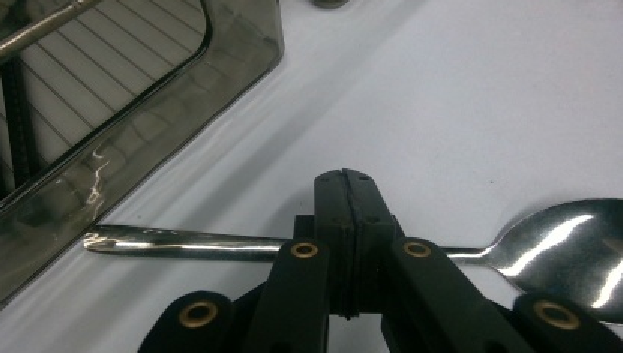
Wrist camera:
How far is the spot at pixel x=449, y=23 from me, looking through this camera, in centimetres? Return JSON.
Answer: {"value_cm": 15.1}
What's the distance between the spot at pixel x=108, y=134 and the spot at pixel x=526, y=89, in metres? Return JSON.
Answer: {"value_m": 0.155}
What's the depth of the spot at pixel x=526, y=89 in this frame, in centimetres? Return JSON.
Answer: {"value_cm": 13.4}
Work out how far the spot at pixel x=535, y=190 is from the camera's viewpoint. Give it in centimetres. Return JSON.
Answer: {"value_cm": 11.5}
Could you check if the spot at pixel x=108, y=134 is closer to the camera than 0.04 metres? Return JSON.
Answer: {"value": false}
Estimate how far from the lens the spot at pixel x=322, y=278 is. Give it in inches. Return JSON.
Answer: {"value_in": 2.4}
